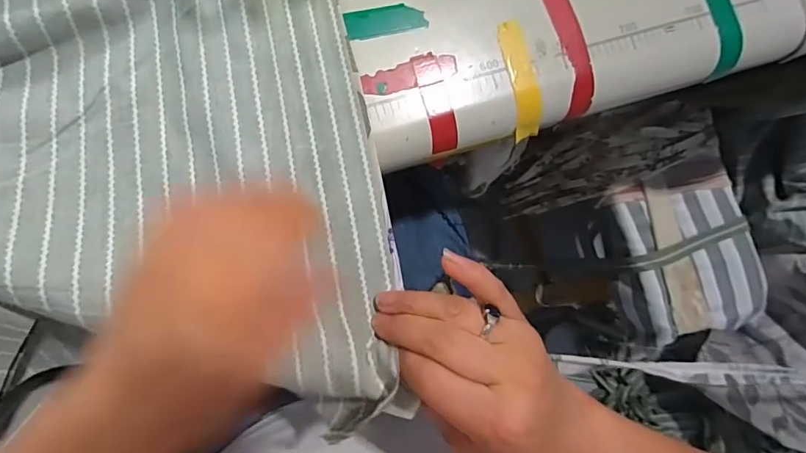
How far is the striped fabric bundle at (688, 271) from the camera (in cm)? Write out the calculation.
Edges: (649, 188), (687, 334)
True span ~ 20.7 cm
Span in the image = sqrt((687 - 649)**2 + (334 - 188)**2) = 151 px
Focal length ~ 470 px
Depth = focal length * true span / span in the image = 470 * 20.7 / 151 = 64.4 cm
